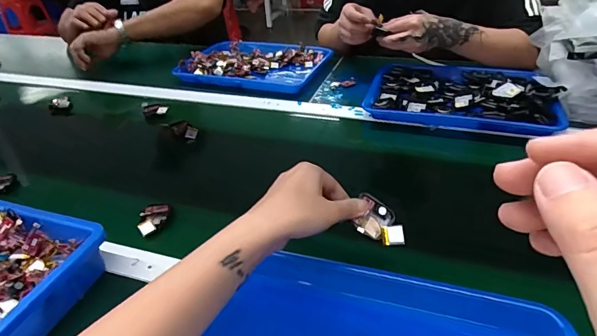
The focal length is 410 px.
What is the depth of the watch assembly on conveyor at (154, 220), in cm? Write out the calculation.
Opposite edges: (140, 233), (171, 206)
Physical size ~ 5.5 cm
Size in the image = sqrt((171 - 140)**2 + (233 - 206)**2) = 41 px
Depth = focal length * physical size / size in the image = 410 * 5.5 / 41 = 55.0 cm
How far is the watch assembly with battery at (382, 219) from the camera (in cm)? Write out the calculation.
Opposite edges: (354, 219), (404, 244)
Physical size ~ 5.5 cm
Size in the image = sqrt((404 - 354)**2 + (244 - 219)**2) = 56 px
Depth = focal length * physical size / size in the image = 410 * 5.5 / 56 = 40.3 cm
